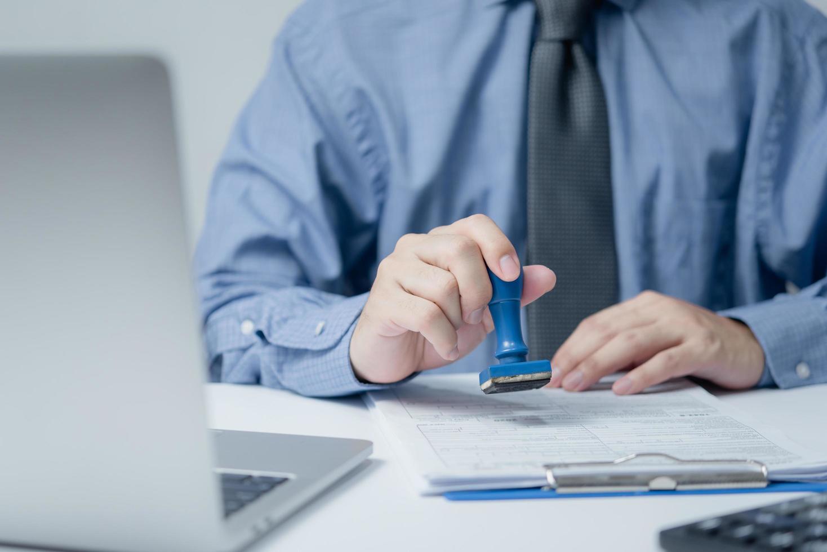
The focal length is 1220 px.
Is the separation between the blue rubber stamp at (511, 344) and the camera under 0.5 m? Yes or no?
no

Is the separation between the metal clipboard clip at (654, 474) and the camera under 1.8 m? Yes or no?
yes

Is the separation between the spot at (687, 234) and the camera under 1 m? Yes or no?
no

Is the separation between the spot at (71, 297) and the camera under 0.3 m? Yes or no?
no

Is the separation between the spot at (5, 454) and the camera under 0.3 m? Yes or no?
no

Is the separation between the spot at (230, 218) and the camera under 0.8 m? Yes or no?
no

